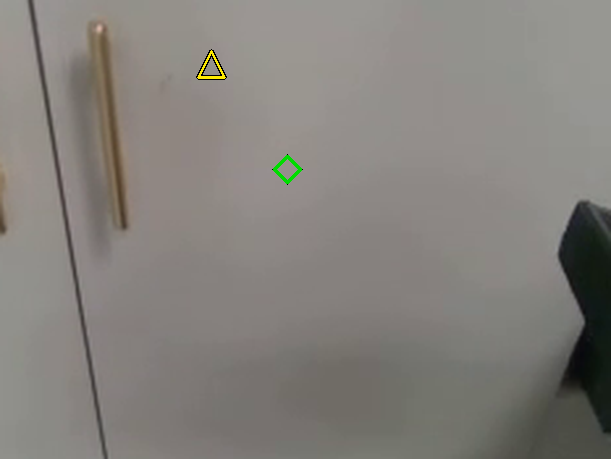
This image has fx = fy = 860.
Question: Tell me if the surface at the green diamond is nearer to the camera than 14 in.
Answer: no

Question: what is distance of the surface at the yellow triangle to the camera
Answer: 20.2 in

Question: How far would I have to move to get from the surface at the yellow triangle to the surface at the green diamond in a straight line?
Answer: 3.8 in

